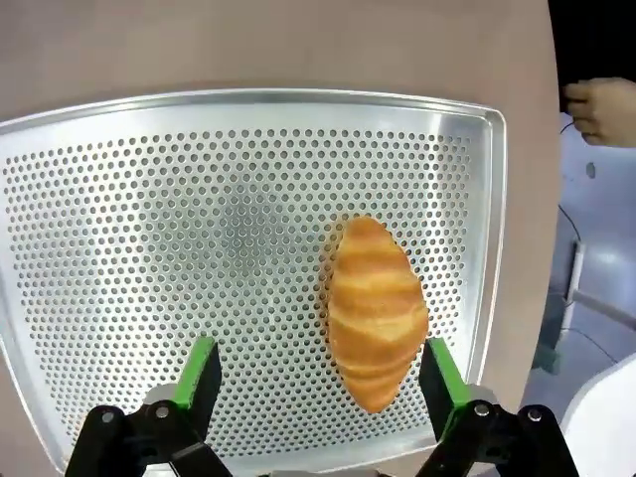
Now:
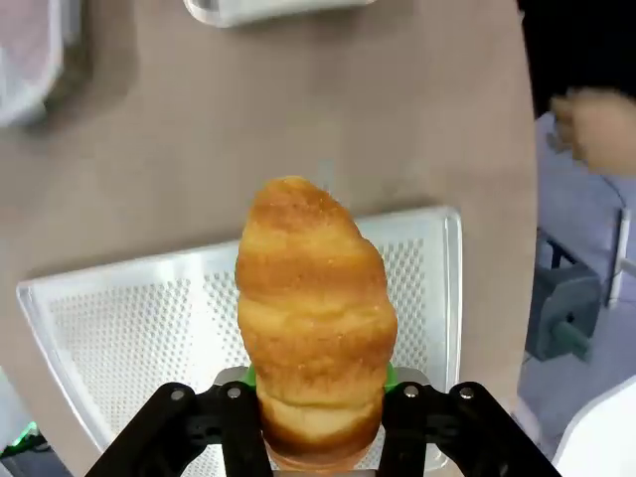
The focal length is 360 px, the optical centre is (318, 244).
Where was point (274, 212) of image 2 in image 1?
moved
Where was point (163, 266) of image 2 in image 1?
[177, 116]
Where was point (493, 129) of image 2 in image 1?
[525, 56]
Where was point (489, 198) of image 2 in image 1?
[523, 116]
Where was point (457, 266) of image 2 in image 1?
[500, 172]
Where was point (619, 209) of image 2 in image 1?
[575, 242]
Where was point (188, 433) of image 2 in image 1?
on the gripper
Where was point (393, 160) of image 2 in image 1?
[444, 54]
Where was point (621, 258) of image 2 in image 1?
[574, 290]
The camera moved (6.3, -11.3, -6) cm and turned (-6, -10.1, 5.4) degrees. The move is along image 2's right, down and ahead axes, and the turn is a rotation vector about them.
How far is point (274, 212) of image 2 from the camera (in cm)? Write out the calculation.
Same point in image 1: it moved, so can't triangulate
Depth ~ 9.9 cm
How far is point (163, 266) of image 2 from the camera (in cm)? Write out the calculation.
Same point in image 1: (177, 116)
Lens distortion: too large to triangulate
Depth ~ 26.9 cm
